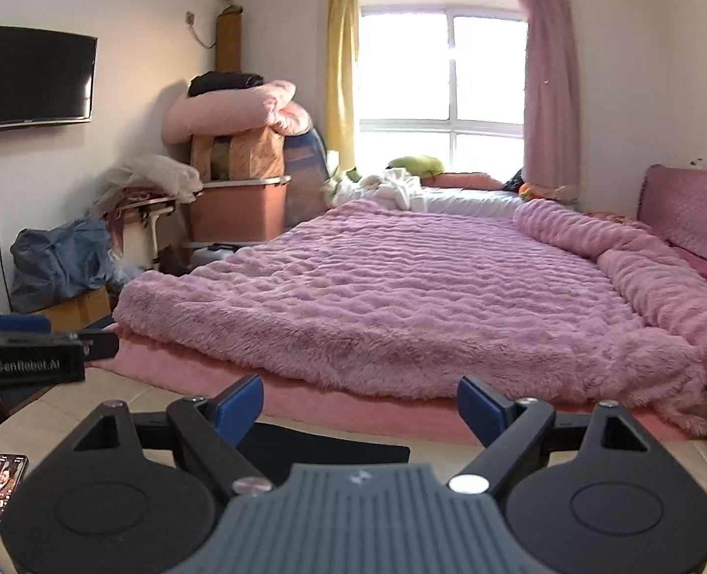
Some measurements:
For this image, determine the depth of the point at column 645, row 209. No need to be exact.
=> approximately 1.8 metres
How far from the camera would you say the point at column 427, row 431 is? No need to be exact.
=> approximately 0.5 metres
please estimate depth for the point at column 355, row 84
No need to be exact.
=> approximately 2.2 metres
